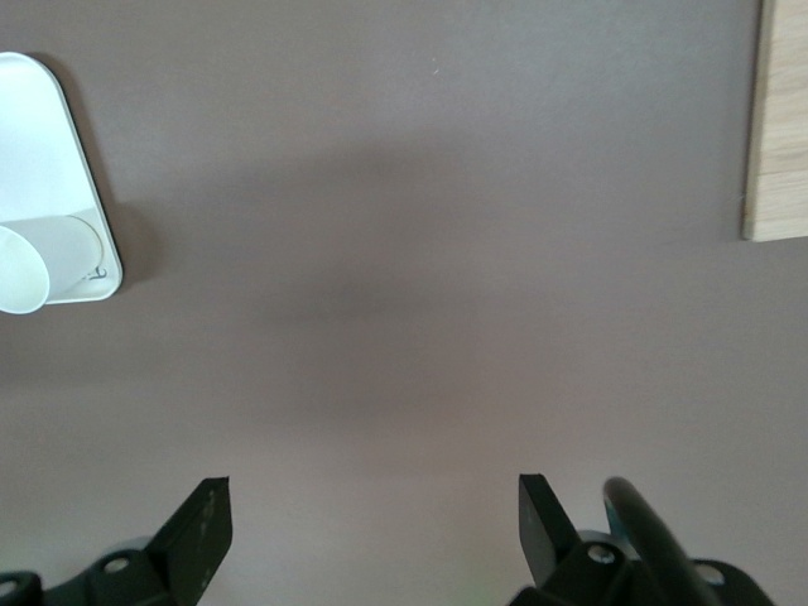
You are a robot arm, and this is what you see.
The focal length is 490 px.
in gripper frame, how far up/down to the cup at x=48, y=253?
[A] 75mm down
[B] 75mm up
[B] 75mm up
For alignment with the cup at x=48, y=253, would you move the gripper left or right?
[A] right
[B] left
[B] left
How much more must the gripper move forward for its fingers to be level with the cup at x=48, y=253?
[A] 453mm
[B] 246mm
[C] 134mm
[B] 246mm
